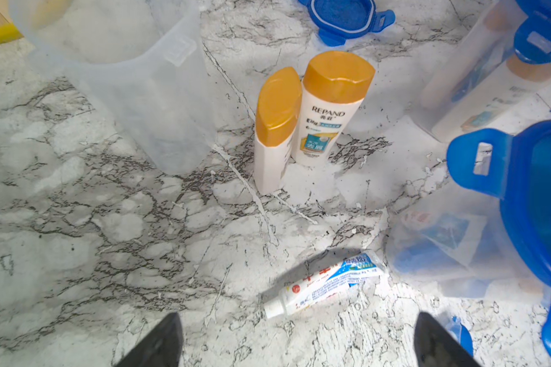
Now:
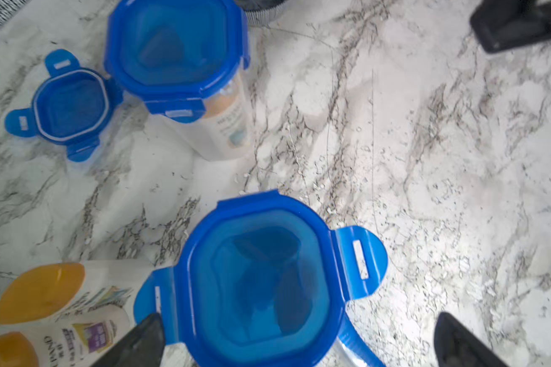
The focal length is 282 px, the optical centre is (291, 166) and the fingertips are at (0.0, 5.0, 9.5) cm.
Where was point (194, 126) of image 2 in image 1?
[493, 73]
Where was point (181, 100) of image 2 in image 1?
out of view
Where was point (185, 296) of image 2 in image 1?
[518, 167]
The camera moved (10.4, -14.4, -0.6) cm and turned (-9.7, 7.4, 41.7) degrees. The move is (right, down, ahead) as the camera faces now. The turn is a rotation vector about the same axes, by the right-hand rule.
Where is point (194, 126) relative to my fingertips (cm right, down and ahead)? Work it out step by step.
In image 1: (493, 73)
Lens distortion: small
Without the rotation = (493, 73) rotated by (9.7, -7.4, -41.7) degrees = (332, -79)
Shift in y = -79 − 126 = -205 px
Pixels from centre = -79 − 166 = -245 px
Depth = (focal length × move down − pixels from centre × move ahead) ÷ shift = (282 × (-14.4) − (-245) × (-0.6)) ÷ (-205) = (-4060.8 − 147) ÷ (-205) = -4207.8 ÷ (-205) = 20.5 cm
Right of the camera ≈ -7.1 cm
Down from the camera ≈ -2.7 cm
Offset = (right, down, depth) − fingertips = (-7.1, -2.7, 20.5) − (0.0, 5.0, 9.5) = (-7.1, -7.7, 11.0) cm
Between the fingers? no
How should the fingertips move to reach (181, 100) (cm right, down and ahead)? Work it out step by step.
In image 1: out of view, so can't triangulate
Estimated depth ≈ 16.3 cm
Right of the camera ≈ -6.4 cm
Down from the camera ≈ -3.6 cm
Offset = (right, down, depth) − fingertips = (-6.4, -3.6, 16.3) − (0.0, 5.0, 9.5) = (-6.4, -8.6, 6.8) cm
Between the fingers? no
